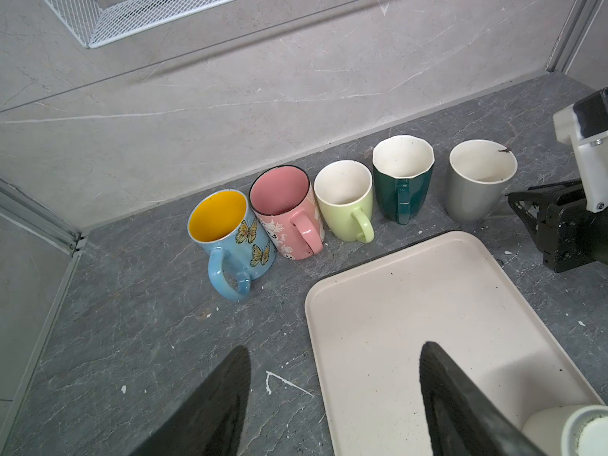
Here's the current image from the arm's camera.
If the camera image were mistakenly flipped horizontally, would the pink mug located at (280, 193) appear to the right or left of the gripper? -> Right
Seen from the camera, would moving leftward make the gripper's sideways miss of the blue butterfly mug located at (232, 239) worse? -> No
